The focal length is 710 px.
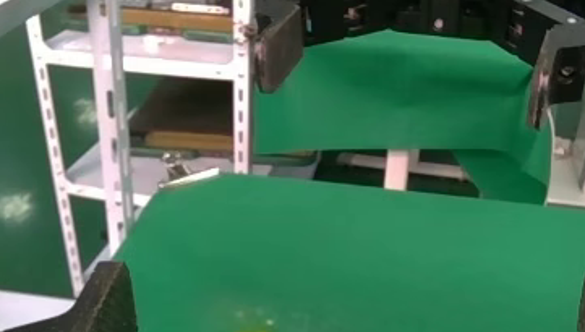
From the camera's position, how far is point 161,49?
1.482 metres

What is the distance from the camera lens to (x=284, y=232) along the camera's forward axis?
2.379ft

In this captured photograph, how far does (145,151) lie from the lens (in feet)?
6.189

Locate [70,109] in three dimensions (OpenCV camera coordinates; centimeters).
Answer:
(-84.9, -21.1, 275.1)

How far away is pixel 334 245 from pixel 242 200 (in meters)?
0.126

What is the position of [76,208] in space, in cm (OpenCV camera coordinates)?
(-64.6, 13.0, 212.9)

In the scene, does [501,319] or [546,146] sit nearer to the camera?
[501,319]

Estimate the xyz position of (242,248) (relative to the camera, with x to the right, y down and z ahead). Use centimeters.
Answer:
(-4.9, 8.3, 69.6)

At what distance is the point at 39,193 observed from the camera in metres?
2.271

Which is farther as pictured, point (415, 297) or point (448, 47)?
point (448, 47)

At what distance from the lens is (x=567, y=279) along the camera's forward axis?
0.679 meters

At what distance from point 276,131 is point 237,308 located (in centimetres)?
79.1

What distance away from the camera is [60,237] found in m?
2.083

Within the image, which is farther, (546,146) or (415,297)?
(546,146)

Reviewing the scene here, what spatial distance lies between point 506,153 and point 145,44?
0.770 metres

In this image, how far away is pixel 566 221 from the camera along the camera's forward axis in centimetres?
76.6

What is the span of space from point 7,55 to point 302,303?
116.41 inches

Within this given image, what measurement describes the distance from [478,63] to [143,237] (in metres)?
0.816

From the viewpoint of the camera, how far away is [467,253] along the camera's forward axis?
0.707 meters

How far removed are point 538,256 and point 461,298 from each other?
11.8cm

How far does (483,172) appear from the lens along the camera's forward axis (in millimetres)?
1464
